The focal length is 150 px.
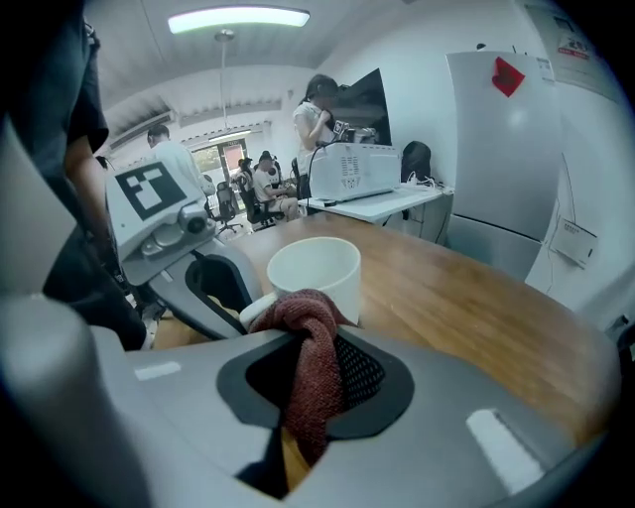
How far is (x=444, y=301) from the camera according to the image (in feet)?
0.574

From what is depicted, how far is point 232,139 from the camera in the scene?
3872 millimetres

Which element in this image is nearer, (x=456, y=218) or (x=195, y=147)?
(x=456, y=218)

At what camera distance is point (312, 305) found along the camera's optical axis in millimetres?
88

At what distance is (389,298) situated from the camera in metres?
0.204

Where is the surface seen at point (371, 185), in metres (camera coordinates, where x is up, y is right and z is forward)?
(0.328, 0.259, 0.689)

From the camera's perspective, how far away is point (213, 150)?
3.735 m

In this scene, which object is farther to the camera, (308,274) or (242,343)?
(308,274)

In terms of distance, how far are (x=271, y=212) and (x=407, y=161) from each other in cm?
247.0

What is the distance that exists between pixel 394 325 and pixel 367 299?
0.182 feet

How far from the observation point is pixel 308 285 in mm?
181

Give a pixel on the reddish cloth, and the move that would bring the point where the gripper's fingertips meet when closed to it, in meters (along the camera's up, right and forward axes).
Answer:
(316, 347), offset (0.001, 0.005, -0.035)

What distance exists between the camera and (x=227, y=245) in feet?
0.493

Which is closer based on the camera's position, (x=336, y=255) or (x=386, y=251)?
(x=336, y=255)

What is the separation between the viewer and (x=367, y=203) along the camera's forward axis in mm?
613

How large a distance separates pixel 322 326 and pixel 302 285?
102 millimetres

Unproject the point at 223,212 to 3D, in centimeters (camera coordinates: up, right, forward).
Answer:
(91.2, -229.3, 317.1)

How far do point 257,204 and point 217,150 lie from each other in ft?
10.417
